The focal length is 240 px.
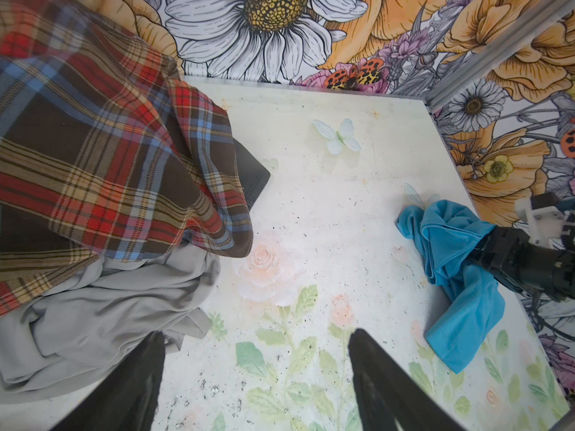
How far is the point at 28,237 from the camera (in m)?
0.175

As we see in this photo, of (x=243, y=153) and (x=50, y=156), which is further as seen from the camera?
(x=243, y=153)

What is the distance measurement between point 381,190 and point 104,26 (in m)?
0.519

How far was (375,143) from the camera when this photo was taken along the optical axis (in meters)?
0.574

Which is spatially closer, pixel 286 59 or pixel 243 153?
pixel 243 153

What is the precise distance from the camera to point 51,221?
0.532 feet

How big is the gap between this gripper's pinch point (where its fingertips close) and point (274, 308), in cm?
27.6

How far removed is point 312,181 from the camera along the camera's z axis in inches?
18.30

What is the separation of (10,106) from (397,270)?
21.56 inches

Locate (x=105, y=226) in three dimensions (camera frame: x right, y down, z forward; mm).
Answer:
(-151, 9, 185)

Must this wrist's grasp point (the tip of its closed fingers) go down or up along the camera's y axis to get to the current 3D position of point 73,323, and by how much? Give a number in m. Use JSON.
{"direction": "down", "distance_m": 0.056}

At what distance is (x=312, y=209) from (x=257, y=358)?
23.9cm

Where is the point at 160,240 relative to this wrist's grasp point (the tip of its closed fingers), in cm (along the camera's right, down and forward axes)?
(-11.6, -2.5, 13.6)

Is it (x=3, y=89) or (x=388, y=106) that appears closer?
(x=3, y=89)

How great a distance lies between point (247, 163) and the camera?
0.383m

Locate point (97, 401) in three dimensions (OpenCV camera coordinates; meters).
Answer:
(-0.049, 0.045, 0.058)

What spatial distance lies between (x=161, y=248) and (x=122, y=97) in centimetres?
14.2

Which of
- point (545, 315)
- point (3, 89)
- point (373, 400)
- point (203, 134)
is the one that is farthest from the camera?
point (545, 315)

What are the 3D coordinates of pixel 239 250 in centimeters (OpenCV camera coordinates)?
(-5.9, 3.8, 28.5)

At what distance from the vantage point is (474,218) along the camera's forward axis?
19.21 inches

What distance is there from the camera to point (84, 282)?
236mm

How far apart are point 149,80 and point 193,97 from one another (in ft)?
0.278

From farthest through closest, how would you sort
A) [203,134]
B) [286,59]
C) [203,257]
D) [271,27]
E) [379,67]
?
1. [379,67]
2. [286,59]
3. [271,27]
4. [203,257]
5. [203,134]

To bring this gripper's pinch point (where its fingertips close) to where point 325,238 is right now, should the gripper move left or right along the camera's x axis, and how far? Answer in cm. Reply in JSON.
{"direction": "right", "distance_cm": 7.6}

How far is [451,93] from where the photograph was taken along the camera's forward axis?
0.723 meters

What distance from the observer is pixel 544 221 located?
417mm

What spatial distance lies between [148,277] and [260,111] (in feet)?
1.122
